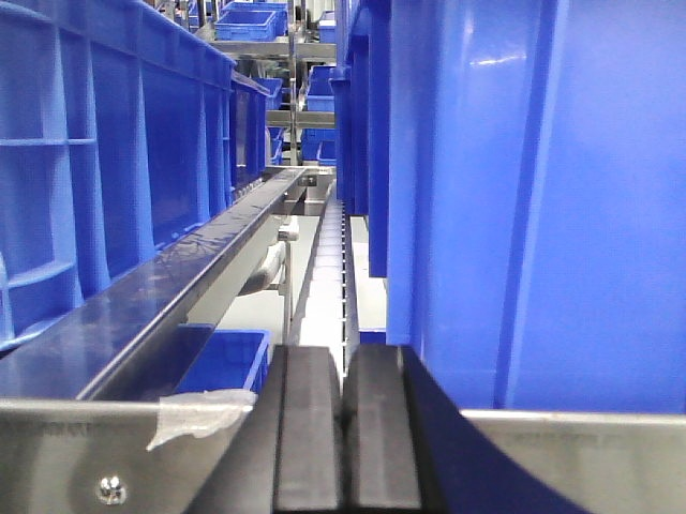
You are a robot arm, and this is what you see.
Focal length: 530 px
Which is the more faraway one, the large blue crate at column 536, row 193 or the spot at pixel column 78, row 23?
the spot at pixel column 78, row 23
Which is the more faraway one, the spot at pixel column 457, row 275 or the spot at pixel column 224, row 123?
the spot at pixel column 224, row 123
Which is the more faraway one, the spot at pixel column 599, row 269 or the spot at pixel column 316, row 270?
the spot at pixel column 316, row 270
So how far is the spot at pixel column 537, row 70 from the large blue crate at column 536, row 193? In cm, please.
3.8 cm
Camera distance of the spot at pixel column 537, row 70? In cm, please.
16.2 cm
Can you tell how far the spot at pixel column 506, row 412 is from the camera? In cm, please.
17.6 cm
